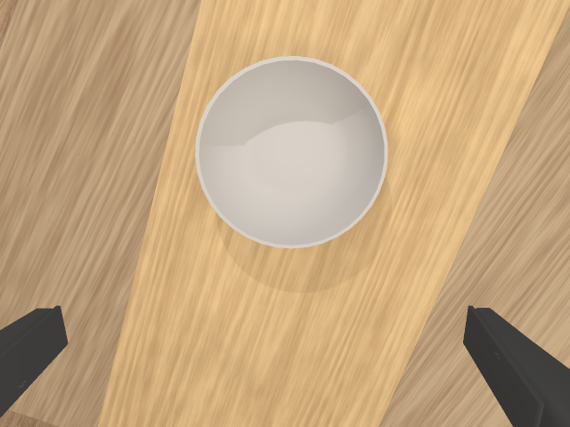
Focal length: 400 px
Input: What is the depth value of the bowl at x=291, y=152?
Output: about 36.1 cm
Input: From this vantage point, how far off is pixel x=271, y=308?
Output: about 41.0 cm
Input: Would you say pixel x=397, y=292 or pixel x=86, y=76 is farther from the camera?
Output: pixel x=397, y=292
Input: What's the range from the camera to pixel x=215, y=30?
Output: about 33.5 cm
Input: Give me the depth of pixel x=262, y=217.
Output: about 36.2 cm
